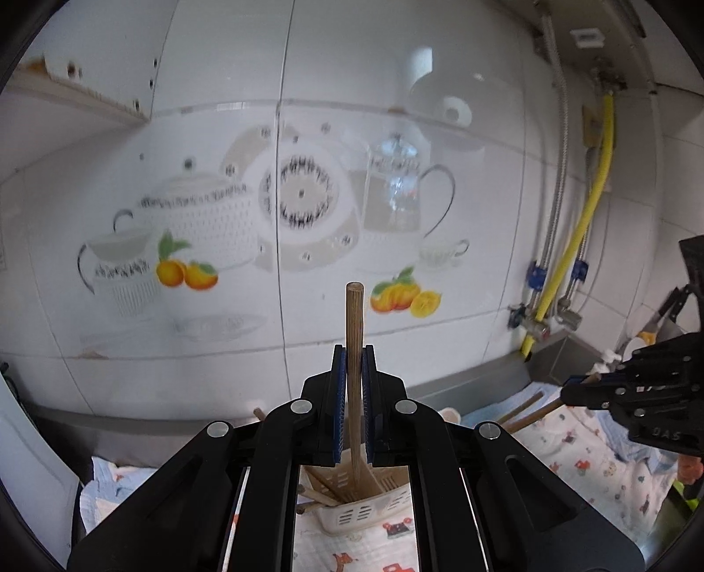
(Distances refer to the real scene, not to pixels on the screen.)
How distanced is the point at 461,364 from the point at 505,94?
0.426 m

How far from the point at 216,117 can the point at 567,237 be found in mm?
581

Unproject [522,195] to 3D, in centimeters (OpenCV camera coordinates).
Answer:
(24.7, -13.1, 32.8)

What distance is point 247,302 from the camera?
0.844 ft

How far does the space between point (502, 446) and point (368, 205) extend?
241mm

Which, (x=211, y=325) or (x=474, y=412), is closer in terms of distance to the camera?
(x=211, y=325)

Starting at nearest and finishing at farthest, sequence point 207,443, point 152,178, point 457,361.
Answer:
point 207,443
point 152,178
point 457,361

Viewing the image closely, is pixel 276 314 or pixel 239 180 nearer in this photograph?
pixel 239 180

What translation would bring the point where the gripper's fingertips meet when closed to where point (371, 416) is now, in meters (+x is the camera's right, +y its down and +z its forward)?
(0.005, 0.006, -0.053)

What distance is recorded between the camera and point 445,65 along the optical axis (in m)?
0.224

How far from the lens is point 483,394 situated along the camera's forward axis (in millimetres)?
440

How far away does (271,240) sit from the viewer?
243 mm

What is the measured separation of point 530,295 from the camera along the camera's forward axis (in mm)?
392

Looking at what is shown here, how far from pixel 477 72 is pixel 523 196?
0.626ft

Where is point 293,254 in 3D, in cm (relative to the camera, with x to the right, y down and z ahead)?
(-5.9, -2.9, 25.6)

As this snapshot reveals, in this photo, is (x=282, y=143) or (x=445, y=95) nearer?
(x=282, y=143)

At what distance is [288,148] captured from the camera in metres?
0.216

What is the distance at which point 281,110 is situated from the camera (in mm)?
199

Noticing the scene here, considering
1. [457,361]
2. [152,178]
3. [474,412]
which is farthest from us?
[474,412]

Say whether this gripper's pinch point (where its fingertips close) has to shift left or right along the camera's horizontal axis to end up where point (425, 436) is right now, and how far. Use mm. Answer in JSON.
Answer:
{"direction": "right", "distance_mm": 20}

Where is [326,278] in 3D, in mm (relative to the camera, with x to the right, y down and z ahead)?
(-29, -6, 277)

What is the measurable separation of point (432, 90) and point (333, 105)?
0.117 meters

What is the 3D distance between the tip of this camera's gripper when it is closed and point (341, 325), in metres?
0.175

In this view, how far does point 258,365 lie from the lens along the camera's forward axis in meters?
0.289

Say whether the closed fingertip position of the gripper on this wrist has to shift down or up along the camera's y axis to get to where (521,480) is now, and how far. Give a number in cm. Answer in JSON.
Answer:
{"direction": "down", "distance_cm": 1.8}

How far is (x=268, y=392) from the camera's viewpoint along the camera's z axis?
0.308 meters

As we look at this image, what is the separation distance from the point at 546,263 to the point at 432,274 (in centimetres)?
20.7
